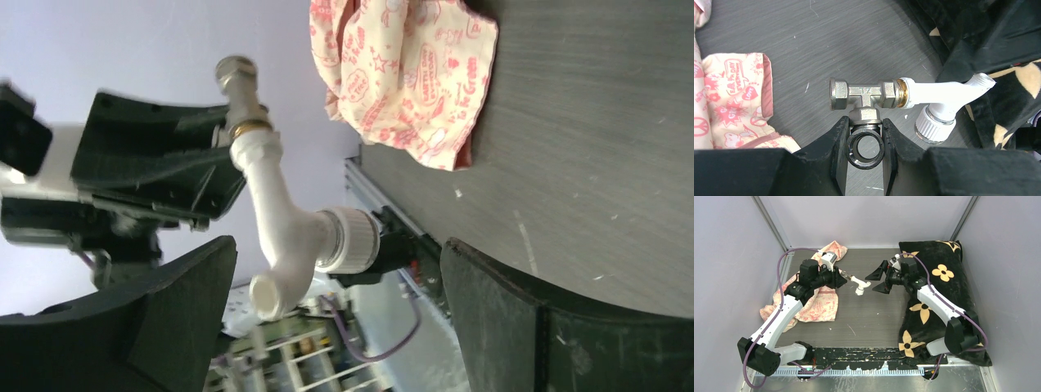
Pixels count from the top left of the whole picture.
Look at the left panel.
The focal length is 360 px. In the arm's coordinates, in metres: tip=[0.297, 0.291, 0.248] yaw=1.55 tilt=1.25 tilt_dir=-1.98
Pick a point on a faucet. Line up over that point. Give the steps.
Faucet: pixel (278, 213)
Going straight down, the gripper lands at: (691, 167)
Offset right in the image ~ -0.027 m
Offset up in the image ~ 0.003 m
Image right, in the arm's axes = (cos(yaw), sin(yaw)) = (cos(1.55), sin(1.55)) = (0.021, 1.000)
Image up, in the arm's axes = (-sin(yaw), cos(yaw)) = (-1.000, 0.021)
Move = offset right * image right + offset up * image up = -0.027 * (0.021, 1.000) + 0.003 * (-1.000, 0.021) = (-0.004, -0.027) m
Goal = tip + move = (0.297, 0.291) + (-0.004, -0.027) = (0.293, 0.264) m
Distance to move = sqrt((-0.004)**2 + (-0.027)**2) = 0.027 m
Lined up to begin with (within 0.02 m)? 0.027 >= 0.02, so no
